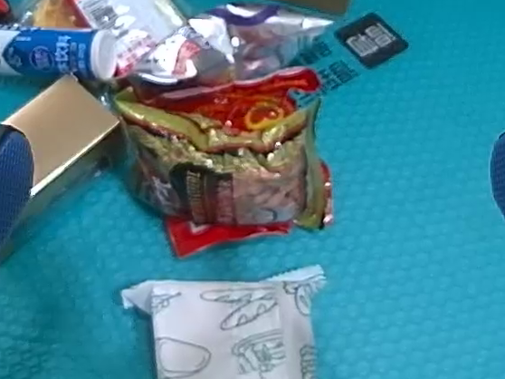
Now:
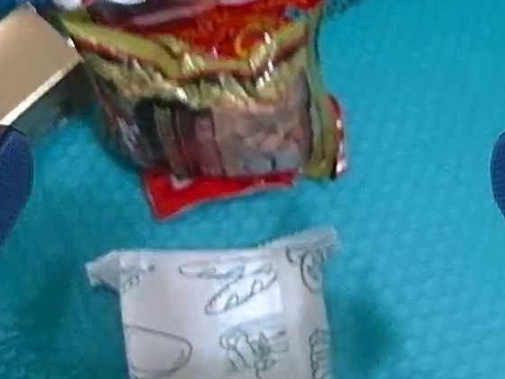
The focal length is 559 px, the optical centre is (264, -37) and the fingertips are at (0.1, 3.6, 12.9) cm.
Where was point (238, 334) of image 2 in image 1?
[246, 344]
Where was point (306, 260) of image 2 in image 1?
[299, 291]
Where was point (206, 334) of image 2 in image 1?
[222, 344]
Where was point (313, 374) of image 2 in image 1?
[303, 377]
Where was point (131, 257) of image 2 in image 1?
[162, 285]
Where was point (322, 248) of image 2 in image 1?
[312, 283]
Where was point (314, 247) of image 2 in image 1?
[305, 281]
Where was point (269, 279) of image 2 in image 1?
[270, 304]
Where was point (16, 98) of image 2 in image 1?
[62, 155]
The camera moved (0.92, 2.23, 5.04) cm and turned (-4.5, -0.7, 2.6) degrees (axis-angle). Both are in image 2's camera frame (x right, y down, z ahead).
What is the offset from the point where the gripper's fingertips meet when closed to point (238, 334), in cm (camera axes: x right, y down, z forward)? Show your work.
Match in image 1: (246, 344)
Lens distortion: too large to triangulate
Depth by eye ≈ 13.7 cm
Right of the camera ≈ -0.8 cm
Down from the camera ≈ 10.8 cm
Offset = (right, down, depth) - fingertips = (-0.8, 10.8, 13.7) - (0.1, 3.6, 12.9) = (-0.9, 7.2, 0.8) cm
Between the fingers? no
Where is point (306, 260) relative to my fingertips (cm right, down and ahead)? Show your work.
Match in image 1: (299, 291)
Lens distortion: too large to triangulate
Depth by eye ≈ 16.5 cm
Right of the camera ≈ 1.4 cm
Down from the camera ≈ 9.7 cm
Offset = (right, down, depth) - fingertips = (1.4, 9.7, 16.5) - (0.1, 3.6, 12.9) = (1.3, 6.1, 3.6) cm
Between the fingers? no
